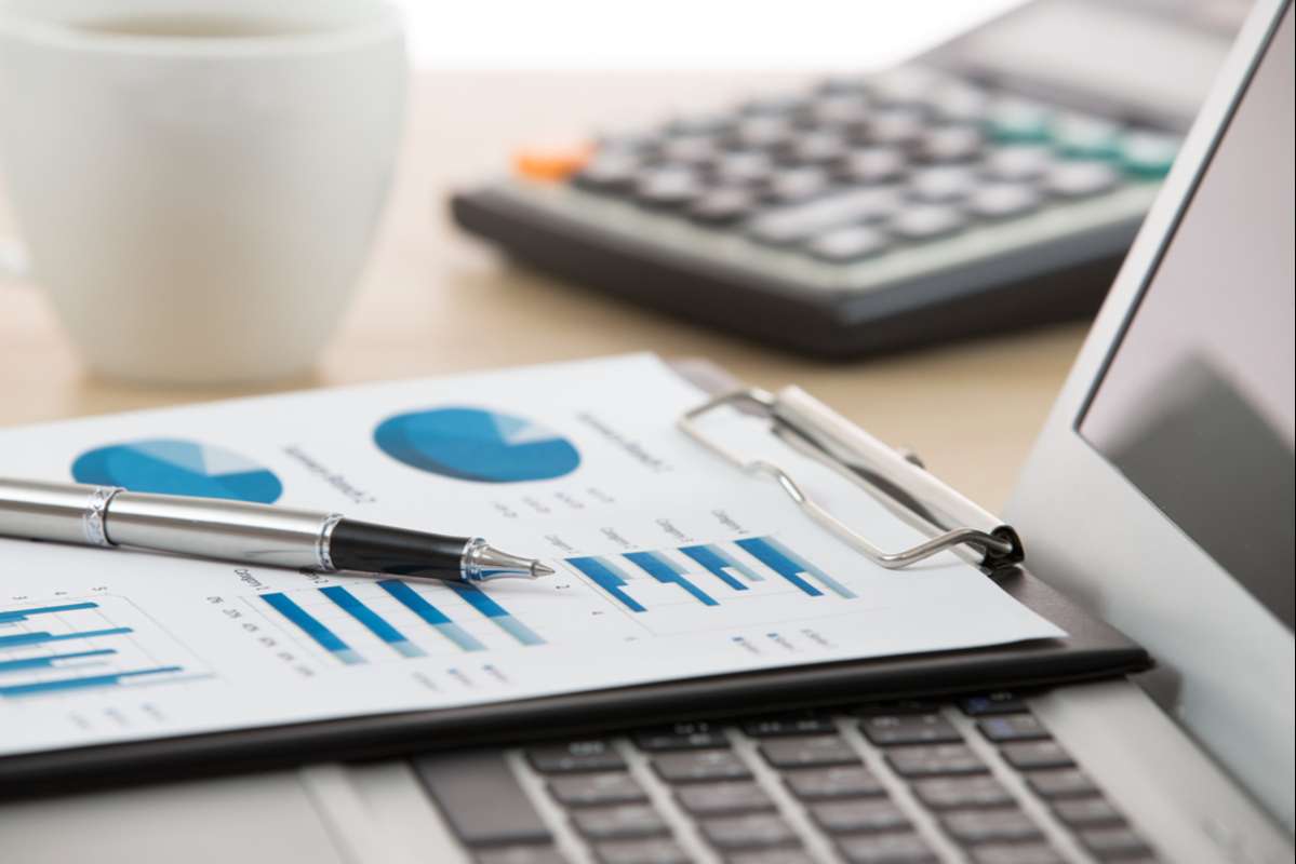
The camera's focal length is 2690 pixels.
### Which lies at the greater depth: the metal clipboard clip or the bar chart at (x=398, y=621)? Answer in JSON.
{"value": "metal clipboard clip"}

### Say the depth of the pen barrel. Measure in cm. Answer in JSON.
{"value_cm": 51.7}

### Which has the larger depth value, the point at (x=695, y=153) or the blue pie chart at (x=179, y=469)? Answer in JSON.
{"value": "point at (x=695, y=153)"}

